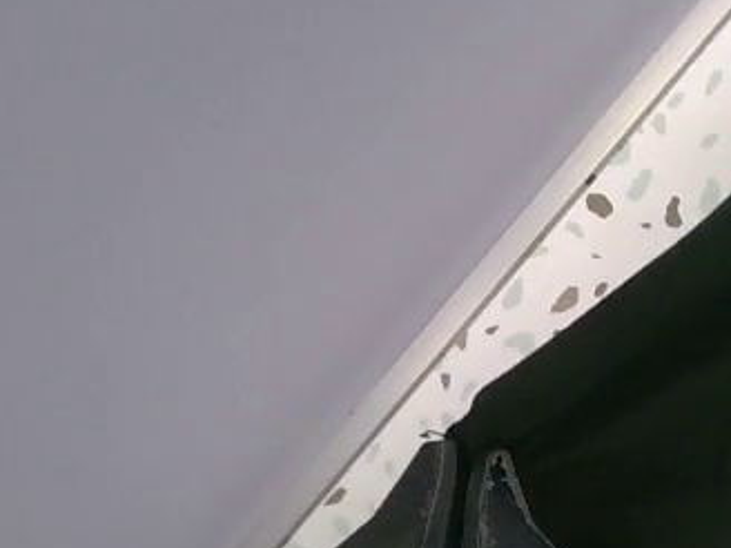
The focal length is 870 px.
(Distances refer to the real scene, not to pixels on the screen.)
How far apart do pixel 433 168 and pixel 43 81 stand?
0.208 meters

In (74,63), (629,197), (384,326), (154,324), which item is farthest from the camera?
(384,326)

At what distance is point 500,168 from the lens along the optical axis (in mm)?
515

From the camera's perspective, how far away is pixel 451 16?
428 mm

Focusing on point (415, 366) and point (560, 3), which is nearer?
point (560, 3)

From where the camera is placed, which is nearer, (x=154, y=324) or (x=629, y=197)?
(x=154, y=324)

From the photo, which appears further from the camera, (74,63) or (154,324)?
(154,324)

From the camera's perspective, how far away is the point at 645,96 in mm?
517

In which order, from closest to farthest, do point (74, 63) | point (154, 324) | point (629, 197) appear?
point (74, 63)
point (154, 324)
point (629, 197)

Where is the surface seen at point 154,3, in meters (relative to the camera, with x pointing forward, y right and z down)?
(0.349, -0.077, -0.102)

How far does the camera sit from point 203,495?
0.554m

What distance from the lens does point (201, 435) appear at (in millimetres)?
517

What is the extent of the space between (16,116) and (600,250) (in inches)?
12.22

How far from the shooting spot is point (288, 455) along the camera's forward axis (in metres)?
0.577

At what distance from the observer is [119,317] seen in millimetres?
433

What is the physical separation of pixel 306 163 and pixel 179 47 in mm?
91

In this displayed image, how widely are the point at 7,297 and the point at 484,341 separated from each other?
10.36 inches

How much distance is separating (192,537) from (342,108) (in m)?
0.307

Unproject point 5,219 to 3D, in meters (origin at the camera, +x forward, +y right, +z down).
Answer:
(0.371, -0.140, -0.021)

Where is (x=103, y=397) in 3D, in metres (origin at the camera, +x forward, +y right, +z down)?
(0.459, -0.129, 0.063)

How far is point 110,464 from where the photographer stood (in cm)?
49.1

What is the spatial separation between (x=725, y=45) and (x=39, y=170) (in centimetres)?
37.5

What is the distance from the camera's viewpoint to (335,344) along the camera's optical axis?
0.533 metres
